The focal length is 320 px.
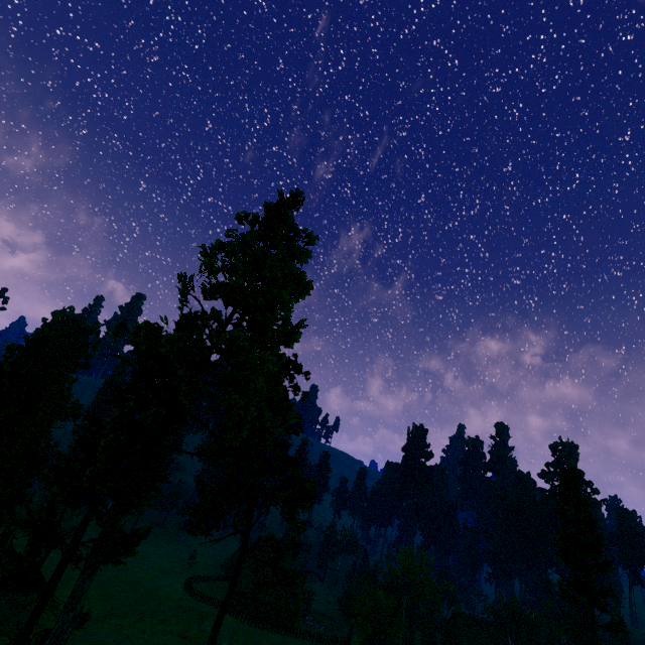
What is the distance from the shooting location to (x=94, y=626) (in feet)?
131

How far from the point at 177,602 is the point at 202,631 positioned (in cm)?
735

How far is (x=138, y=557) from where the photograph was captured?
224 ft

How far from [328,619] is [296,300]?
7627cm

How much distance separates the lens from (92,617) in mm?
41969

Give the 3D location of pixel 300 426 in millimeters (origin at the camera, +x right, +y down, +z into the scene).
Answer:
(-2001, 9632, 29781)

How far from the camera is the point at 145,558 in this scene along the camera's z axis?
68.6 metres

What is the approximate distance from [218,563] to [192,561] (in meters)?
6.60

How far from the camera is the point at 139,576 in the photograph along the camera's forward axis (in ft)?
193

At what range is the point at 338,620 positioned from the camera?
68.7m

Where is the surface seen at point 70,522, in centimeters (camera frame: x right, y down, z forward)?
(-5367, 4253, 6856)

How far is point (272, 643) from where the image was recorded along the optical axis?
4775 cm

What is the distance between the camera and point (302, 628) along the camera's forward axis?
60.8m

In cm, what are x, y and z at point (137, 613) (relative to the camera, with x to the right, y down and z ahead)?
(-2593, 4077, 4522)

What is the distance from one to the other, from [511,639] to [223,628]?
200ft

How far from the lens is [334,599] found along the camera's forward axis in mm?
78688
